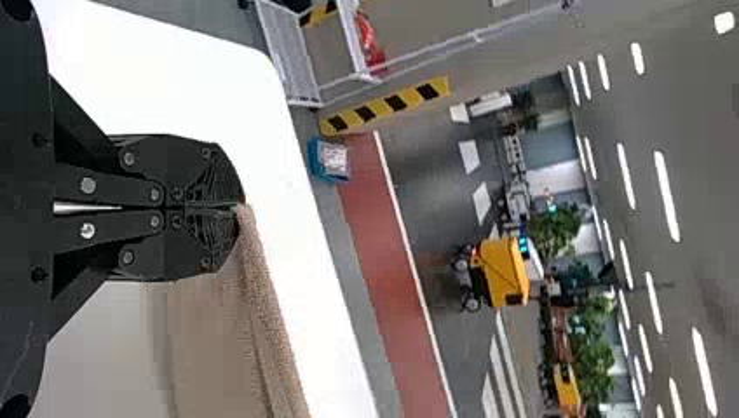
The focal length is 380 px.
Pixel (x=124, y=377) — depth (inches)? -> 11.6 inches
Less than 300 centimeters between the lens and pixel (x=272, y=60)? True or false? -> true
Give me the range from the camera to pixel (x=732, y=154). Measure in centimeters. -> 339.9 centimeters
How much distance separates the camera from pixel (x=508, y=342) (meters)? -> 6.340 meters
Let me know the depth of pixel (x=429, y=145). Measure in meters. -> 4.767 meters
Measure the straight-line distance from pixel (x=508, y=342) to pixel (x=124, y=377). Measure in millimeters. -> 6894 millimeters
